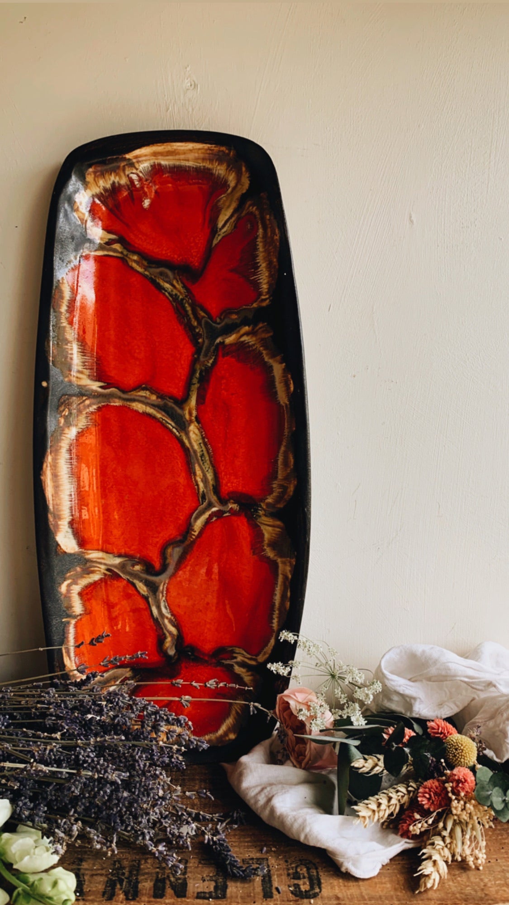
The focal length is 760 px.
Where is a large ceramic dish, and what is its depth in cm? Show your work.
Pixel: (170, 421)
Endpoints: (157, 132), (197, 734)
Apparent size = √((197 - 157)² + (734 - 132)²) = 603 px
Physical size ≈ 39.5 cm
Depth = focal length × physical size / apparent size = 760 × 39.5 / 603 = 49.8 cm
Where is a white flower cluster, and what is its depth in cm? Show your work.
Pixel: (331, 681)
Endpoints: (279, 635), (365, 720)
Apparent size = √((365 - 279)² + (720 - 635)²) = 121 px
Physical size ≈ 8.2 cm
Depth = focal length × physical size / apparent size = 760 × 8.2 / 121 = 51.5 cm
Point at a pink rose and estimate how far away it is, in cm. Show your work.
Pixel: (302, 726)
Endpoints: (288, 690), (319, 769)
Apparent size = √((319 - 288)² + (769 - 690)²) = 85 px
Physical size ≈ 5.4 cm
Depth = focal length × physical size / apparent size = 760 × 5.4 / 85 = 48.3 cm
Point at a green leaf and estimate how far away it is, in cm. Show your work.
Pixel: (343, 776)
Endpoints: (341, 813), (344, 745)
Apparent size = √((344 - 341)² + (813 - 745)²) = 68 px
Physical size ≈ 4.2 cm
Depth = focal length × physical size / apparent size = 760 × 4.2 / 68 = 46.9 cm
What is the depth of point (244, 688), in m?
0.499
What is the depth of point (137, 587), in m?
0.511
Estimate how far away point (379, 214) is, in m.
0.503
